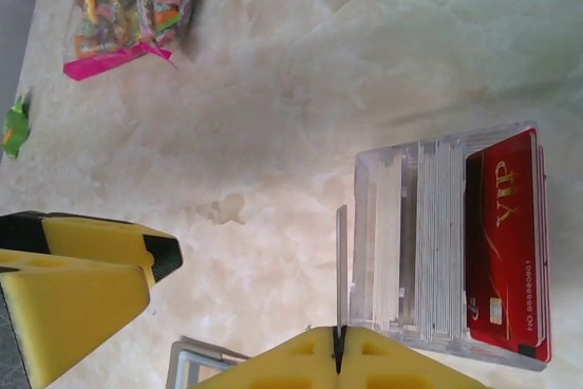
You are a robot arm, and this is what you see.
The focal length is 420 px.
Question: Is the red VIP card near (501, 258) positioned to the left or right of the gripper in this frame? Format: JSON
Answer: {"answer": "right"}

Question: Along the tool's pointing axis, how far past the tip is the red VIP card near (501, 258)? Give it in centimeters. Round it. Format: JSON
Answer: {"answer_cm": 8}

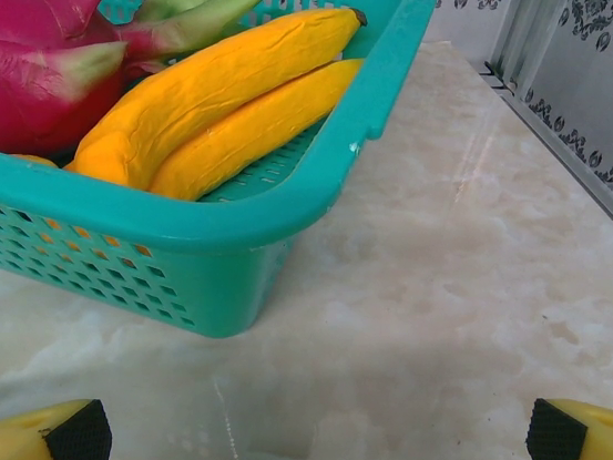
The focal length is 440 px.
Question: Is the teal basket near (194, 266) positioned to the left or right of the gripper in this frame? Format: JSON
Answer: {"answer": "left"}

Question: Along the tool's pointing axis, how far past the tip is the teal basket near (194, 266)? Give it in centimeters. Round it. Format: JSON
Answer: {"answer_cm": 5}

